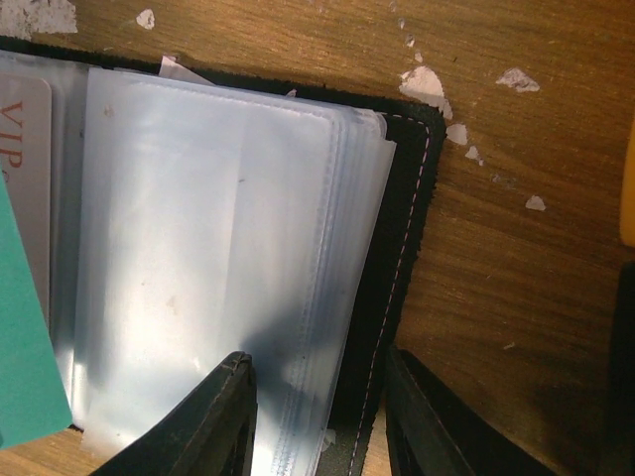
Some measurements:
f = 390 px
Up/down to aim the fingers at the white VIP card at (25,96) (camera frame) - up
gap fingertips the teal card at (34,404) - 2.5 inches
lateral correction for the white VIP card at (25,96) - 2.7 inches to the left
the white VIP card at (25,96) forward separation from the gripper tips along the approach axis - 1.0 inches
